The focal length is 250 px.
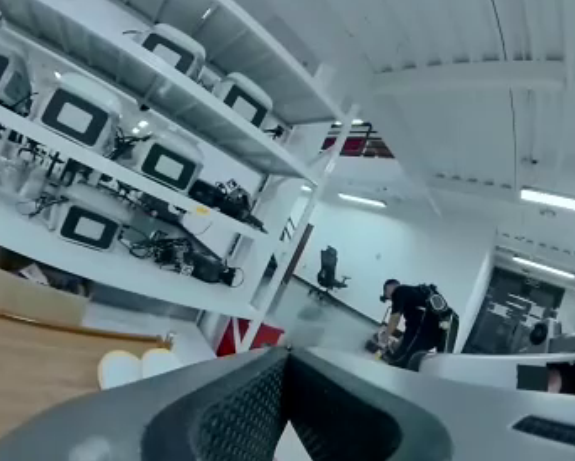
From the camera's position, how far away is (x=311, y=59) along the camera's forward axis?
206.6 centimetres

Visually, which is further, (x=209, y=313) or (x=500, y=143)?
(x=500, y=143)

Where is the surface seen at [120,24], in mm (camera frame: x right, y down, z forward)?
(-935, -1154, 1027)

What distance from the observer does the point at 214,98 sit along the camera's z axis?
938mm

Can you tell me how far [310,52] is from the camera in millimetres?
2010

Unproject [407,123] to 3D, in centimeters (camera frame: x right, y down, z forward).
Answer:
(141.4, -125.0, 269.8)

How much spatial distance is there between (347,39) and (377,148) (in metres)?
3.008

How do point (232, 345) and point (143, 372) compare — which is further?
point (232, 345)

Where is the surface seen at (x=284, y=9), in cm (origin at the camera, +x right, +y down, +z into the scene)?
(-1.5, -174.0, 161.9)

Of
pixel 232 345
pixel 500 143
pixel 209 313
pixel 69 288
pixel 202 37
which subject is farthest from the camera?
pixel 500 143

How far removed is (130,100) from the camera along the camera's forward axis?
4.011 ft

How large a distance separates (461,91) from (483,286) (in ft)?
13.883

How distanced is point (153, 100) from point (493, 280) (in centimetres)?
719.1

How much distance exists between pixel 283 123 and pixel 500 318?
252.21 inches

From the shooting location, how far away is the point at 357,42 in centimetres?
192.2

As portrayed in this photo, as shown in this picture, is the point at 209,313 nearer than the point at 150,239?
No

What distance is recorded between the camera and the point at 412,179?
3317 millimetres

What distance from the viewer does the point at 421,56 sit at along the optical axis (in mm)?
1735

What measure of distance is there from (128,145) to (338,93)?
1744mm

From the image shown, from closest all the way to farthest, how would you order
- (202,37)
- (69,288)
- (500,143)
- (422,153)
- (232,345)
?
(69,288), (202,37), (232,345), (500,143), (422,153)

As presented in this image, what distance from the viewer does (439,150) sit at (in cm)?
285.8

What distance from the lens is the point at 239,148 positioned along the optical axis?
4.914 ft

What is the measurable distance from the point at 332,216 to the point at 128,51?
17.456ft
